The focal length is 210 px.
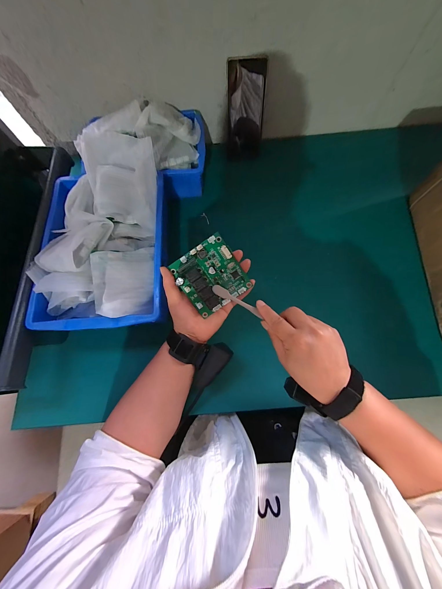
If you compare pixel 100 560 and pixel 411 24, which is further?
pixel 411 24

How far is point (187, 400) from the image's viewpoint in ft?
1.10

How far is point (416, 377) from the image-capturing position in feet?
1.20

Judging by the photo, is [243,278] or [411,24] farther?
[411,24]

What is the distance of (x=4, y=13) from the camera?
1.053 ft

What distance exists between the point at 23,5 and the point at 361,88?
601 mm

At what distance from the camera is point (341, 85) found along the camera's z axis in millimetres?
446

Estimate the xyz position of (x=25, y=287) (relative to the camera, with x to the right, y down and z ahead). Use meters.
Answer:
(-0.304, -0.011, 0.332)

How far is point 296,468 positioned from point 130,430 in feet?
0.70

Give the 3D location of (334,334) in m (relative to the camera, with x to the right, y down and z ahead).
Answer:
(0.138, 0.049, 0.260)

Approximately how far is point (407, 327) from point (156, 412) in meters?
0.45

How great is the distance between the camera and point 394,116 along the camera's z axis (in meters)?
0.50

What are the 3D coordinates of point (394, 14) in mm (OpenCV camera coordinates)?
(293, -473, 363)

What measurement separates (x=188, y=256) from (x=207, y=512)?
0.903 feet

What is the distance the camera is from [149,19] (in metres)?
0.35

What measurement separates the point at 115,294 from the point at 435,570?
1.289ft

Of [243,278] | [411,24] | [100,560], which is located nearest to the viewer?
[100,560]

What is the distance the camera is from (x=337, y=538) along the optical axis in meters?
0.17

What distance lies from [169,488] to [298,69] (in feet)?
2.32

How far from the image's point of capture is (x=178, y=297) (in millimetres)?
306

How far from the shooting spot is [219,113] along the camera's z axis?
47.0cm

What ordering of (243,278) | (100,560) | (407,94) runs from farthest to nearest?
1. (407,94)
2. (243,278)
3. (100,560)

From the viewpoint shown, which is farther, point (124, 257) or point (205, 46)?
point (205, 46)
